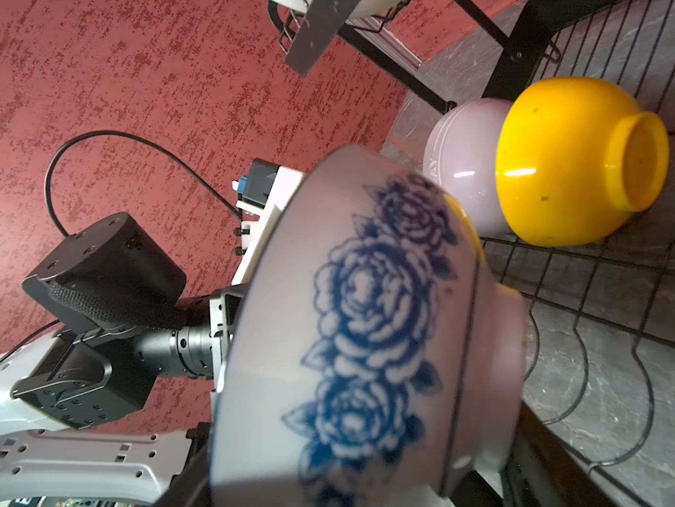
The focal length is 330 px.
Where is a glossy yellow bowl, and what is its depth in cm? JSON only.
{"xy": [582, 149], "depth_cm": 18.1}
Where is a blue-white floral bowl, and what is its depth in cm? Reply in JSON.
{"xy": [369, 399], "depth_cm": 5.7}
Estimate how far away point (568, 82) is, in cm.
20.0
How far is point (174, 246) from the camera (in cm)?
64.3
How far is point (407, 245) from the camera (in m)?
0.067
